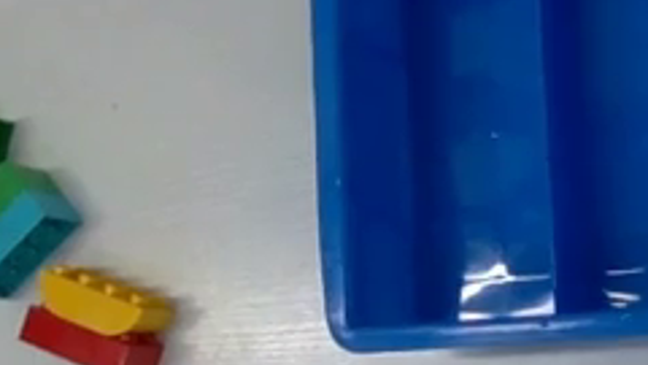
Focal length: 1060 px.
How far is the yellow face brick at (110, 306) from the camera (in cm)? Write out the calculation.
True span: about 6.7 cm
Edges: (41, 284), (169, 326)
Span in the image = sqrt((169 - 41)^2 + (326 - 284)^2) = 135 px
Depth = focal length * true span / span in the image = 1060 * 6.7 / 135 = 52.6 cm
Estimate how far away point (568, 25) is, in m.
0.483
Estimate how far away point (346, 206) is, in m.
0.435
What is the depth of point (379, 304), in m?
0.460
